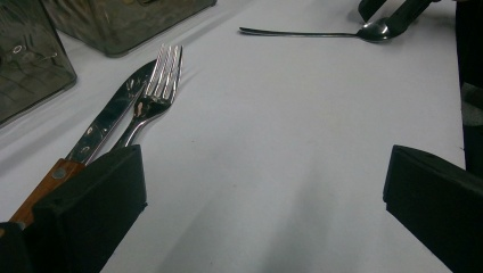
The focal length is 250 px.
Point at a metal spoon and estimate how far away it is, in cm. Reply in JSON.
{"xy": [375, 33], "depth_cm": 26.3}
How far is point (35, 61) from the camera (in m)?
0.147
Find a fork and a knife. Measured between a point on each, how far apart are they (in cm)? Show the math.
Fork: at (153, 104), depth: about 17.2 cm
Knife: at (70, 165), depth: about 12.7 cm
Gap in the image plane: about 4.7 cm
Depth gap = 17.2 - 12.7 = 4.5 cm
Total distance = sqrt(gap in the image plane^2 + depth gap^2) = sqrt(4.7^2 + 4.5^2) = 6.5 cm
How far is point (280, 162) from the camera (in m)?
0.157
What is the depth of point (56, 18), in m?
0.203
